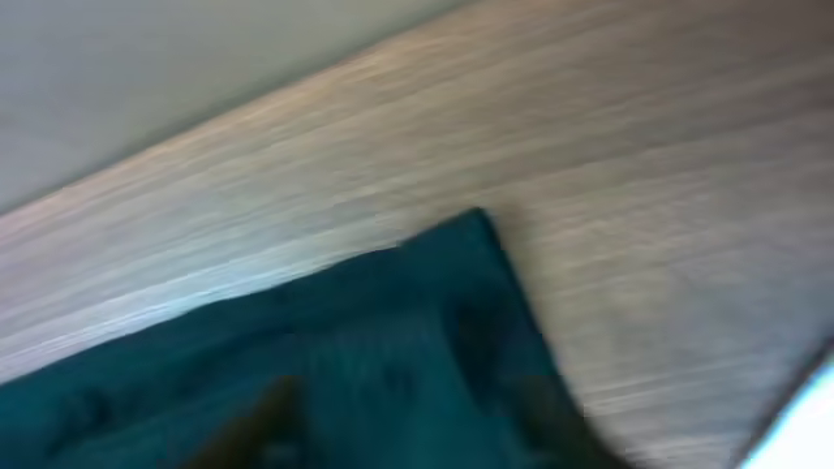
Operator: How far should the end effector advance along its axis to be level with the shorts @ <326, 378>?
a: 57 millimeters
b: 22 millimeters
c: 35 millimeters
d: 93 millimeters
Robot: d: 93 millimeters
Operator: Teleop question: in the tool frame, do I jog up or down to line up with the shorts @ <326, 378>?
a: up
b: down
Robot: b: down
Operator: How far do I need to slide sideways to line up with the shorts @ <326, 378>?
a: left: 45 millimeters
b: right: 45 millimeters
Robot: a: left: 45 millimeters
